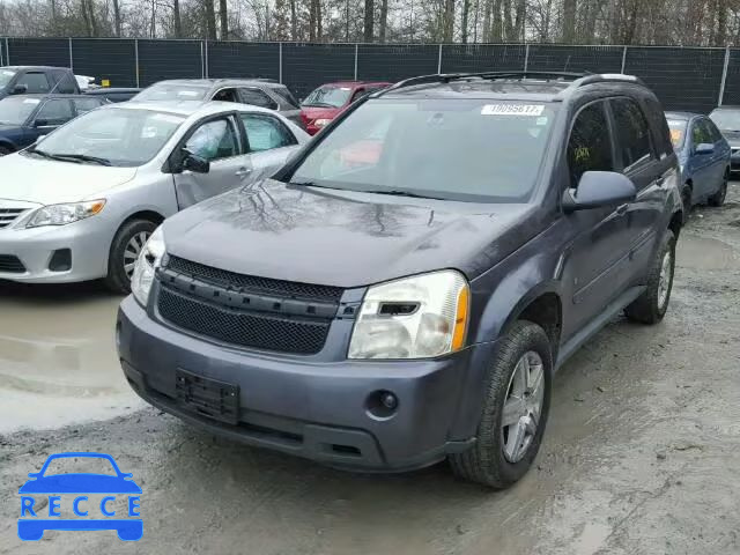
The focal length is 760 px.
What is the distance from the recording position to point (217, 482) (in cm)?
347

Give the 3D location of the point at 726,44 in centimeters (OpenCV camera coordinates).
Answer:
(1184, -773, 2522)

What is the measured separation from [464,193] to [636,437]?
1.60m

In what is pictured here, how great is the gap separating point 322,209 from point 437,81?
1.77 m

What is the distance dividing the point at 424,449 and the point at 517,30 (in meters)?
29.5

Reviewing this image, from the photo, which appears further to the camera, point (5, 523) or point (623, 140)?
point (623, 140)

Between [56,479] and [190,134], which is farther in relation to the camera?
[190,134]

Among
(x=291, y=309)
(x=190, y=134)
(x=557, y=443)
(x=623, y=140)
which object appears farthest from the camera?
(x=190, y=134)

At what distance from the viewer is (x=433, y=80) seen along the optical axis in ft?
16.5

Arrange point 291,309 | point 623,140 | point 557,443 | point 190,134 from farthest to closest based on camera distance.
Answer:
point 190,134
point 623,140
point 557,443
point 291,309

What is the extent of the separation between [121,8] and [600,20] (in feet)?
85.5

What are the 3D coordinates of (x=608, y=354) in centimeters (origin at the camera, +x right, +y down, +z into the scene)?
(167, 54, 530)

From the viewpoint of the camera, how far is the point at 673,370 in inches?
198

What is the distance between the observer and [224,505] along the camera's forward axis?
3291mm

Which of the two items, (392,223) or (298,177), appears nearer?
(392,223)

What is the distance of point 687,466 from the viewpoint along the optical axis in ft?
12.3

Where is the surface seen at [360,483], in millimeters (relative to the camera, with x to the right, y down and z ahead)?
(-46, 956, 3518)

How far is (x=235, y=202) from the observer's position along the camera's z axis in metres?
3.88

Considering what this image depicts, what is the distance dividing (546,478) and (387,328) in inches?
51.0

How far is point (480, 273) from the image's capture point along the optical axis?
10.1 ft

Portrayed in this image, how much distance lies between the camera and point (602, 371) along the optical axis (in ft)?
16.4

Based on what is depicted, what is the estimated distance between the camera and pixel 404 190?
13.0ft

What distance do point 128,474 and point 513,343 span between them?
6.13 feet
